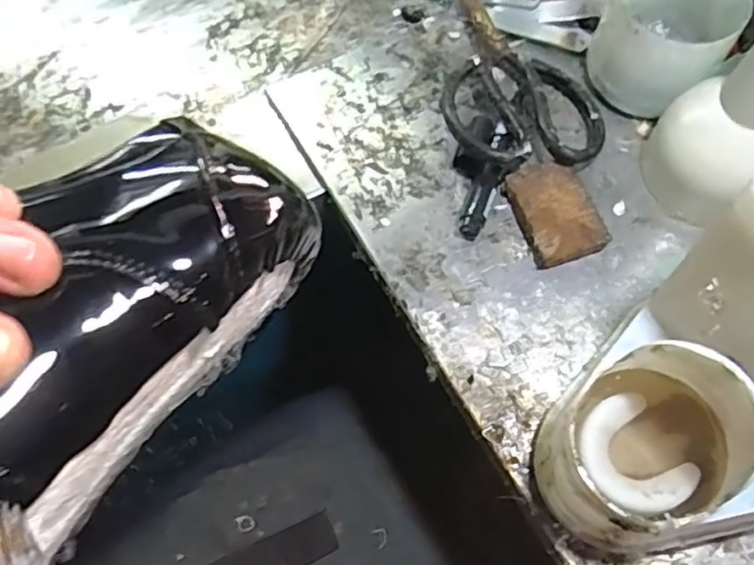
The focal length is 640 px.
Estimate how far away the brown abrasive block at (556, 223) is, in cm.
42.4
